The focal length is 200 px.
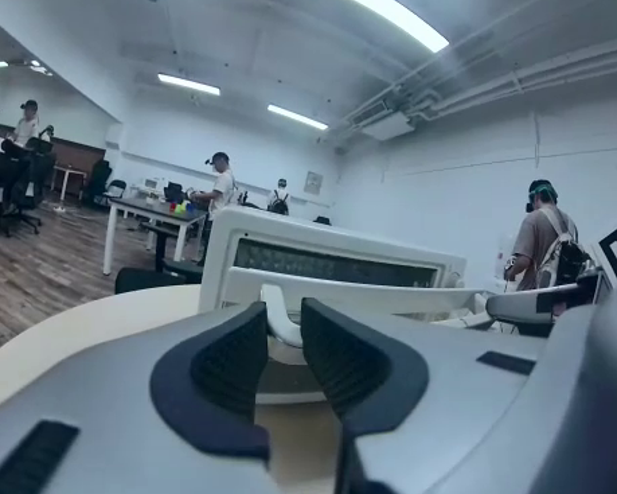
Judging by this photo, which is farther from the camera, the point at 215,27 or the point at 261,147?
the point at 261,147

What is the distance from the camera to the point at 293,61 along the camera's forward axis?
2.36 meters

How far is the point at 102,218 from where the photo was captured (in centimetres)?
265.9

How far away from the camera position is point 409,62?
1940 mm

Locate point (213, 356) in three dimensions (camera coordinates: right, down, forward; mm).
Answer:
(-31, 39, 64)

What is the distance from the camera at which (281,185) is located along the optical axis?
151.34 inches

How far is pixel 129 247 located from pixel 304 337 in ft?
10.63

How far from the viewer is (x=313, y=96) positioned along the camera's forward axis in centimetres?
326.6

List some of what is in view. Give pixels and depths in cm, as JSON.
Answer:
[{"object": "white handle", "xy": [385, 299], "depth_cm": 17.1}]

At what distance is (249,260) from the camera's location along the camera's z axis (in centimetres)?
21.3

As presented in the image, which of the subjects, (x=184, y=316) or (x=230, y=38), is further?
(x=230, y=38)

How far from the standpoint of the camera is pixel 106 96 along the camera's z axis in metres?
1.96

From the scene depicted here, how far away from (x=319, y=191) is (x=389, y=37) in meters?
3.69

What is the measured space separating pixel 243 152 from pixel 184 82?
1.97 m

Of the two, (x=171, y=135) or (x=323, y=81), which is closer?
(x=323, y=81)

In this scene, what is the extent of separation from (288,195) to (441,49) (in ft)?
10.78

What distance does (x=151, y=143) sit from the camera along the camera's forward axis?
3251 mm

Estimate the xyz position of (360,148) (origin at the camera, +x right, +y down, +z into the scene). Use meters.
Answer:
(1.329, -2.323, 4.522)
